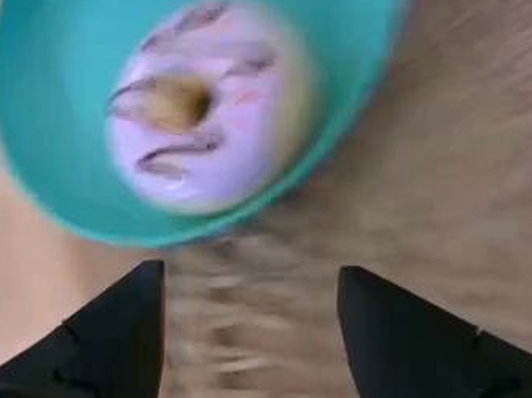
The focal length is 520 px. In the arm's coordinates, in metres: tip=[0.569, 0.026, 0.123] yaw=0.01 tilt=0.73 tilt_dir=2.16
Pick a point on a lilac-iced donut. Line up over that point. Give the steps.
Lilac-iced donut: pixel (212, 97)
Where the gripper would land: (349, 299)
Offset right in the image ≈ -0.032 m
Offset up in the image ≈ 0.067 m
Image right, in the arm's axes = (cos(yaw), sin(yaw)) = (cos(0.01), sin(0.01)) = (1.000, 0.010)
Image up, in the arm's axes = (-sin(yaw), cos(yaw)) = (-0.010, 1.000)
Move = offset right × image right + offset up × image up = -0.032 × (1.000, 0.010) + 0.067 × (-0.010, 1.000) = (-0.033, 0.067) m
New position = tip + move = (0.569, 0.026) + (-0.033, 0.067) = (0.536, 0.093) m
Length of the move = √((-0.033)² + 0.067²) = 0.075 m
Lined up before moving (within 0.02 m)? 0.075 ≥ 0.02, so no
